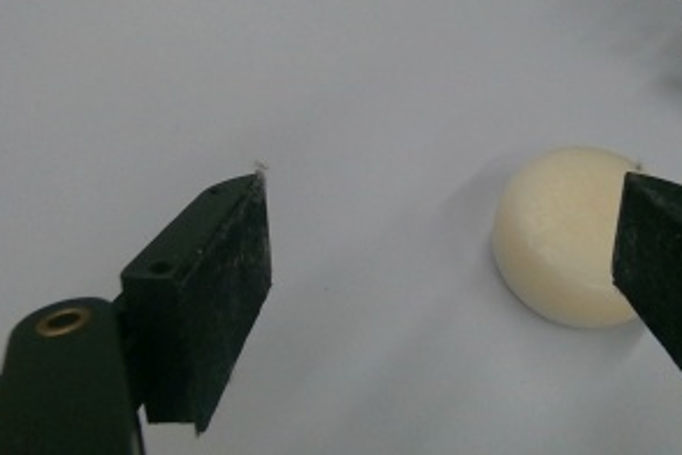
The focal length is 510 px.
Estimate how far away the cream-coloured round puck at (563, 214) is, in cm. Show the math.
True span ≈ 6.3 cm
Edges: (562, 321), (565, 149)
Span in pixels = sqrt((565 - 562)^2 + (321 - 149)^2) = 172 px
Distance from the camera = focal length * true span / span in pixels = 510 * 6.3 / 172 = 18.7 cm
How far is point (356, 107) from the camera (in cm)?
25.0
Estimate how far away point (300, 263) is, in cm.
20.0
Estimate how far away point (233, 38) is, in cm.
27.8
